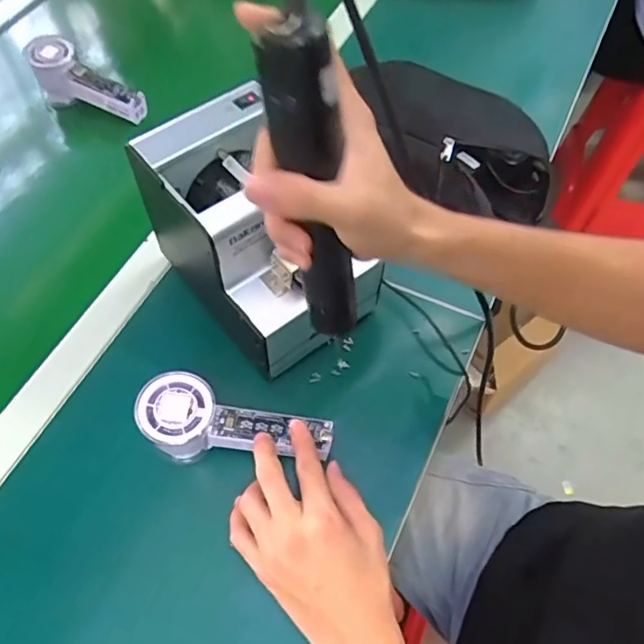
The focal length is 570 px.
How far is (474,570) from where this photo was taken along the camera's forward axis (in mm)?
579

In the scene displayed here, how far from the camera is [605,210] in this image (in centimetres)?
146.9

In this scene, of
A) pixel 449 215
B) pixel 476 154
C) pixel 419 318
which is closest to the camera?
pixel 449 215

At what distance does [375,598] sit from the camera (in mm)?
360

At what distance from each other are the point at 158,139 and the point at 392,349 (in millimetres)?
264

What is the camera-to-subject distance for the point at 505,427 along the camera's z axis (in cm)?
130.4

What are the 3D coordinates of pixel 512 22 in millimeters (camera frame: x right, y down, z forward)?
(284, -447, 873)

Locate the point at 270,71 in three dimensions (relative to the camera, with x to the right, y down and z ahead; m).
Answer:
(-0.024, -0.117, 0.269)

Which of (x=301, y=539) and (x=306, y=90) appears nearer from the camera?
(x=306, y=90)

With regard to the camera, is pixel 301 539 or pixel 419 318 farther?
pixel 419 318

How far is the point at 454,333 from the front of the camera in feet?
1.709

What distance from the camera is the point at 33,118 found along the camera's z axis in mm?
735

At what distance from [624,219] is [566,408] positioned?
50.2 cm

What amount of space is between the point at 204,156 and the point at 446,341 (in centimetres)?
26.2

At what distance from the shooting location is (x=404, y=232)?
0.322 meters

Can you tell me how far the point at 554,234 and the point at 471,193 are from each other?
0.679 feet

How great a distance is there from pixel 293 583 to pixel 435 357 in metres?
0.232

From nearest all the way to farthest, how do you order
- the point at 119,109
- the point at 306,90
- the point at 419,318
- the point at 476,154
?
1. the point at 306,90
2. the point at 419,318
3. the point at 476,154
4. the point at 119,109

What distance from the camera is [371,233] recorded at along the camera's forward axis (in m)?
0.310

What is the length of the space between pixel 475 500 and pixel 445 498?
31 millimetres

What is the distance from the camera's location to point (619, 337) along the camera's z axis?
40.1 centimetres

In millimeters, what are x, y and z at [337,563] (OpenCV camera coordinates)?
(10, 155, 358)

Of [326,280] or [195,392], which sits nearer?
[326,280]
